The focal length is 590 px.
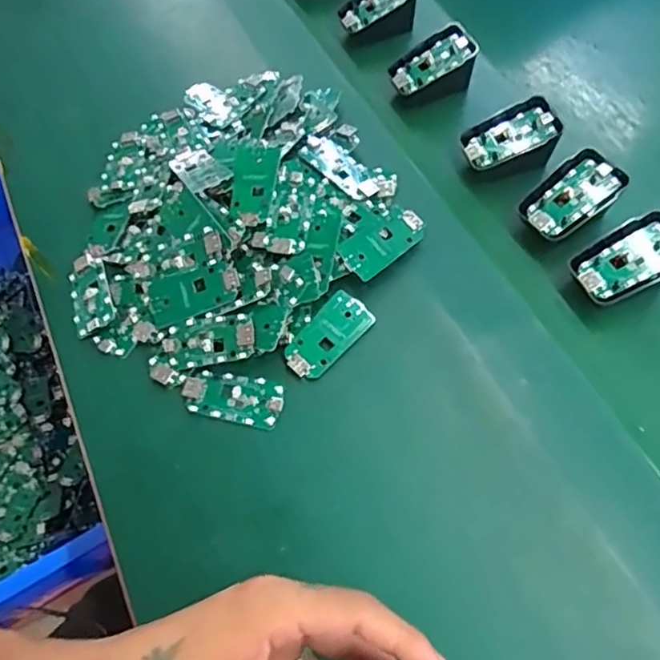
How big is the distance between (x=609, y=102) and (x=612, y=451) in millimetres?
305

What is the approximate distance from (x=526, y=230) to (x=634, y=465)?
177 mm

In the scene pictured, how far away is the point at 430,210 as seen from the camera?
438mm

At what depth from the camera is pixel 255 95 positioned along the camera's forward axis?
49.4 cm

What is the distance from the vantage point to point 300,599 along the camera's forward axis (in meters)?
0.234

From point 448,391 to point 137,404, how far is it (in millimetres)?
199

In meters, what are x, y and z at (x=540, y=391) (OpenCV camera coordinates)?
(0.131, 0.038, 0.368)

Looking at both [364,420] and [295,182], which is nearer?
[364,420]

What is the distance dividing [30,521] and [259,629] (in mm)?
572

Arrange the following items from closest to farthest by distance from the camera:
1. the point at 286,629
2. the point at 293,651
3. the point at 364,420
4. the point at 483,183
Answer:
1. the point at 286,629
2. the point at 293,651
3. the point at 364,420
4. the point at 483,183

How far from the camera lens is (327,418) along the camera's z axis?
364mm

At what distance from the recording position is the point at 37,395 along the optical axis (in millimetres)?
768

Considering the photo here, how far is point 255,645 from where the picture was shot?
22.6 cm

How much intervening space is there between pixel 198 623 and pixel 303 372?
174 millimetres

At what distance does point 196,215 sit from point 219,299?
0.211 feet

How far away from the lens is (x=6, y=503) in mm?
700

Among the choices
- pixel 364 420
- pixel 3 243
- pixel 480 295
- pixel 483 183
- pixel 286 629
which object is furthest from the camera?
pixel 3 243

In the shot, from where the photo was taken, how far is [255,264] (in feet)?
1.347

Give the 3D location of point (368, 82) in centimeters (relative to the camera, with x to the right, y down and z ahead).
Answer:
(3.6, -23.0, 55.3)

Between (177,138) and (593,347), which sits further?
(177,138)

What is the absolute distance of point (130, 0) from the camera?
1.846 ft

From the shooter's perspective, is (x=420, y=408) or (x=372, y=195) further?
(x=372, y=195)

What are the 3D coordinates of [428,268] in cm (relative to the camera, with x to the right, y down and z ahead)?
(6.7, -4.2, 40.7)
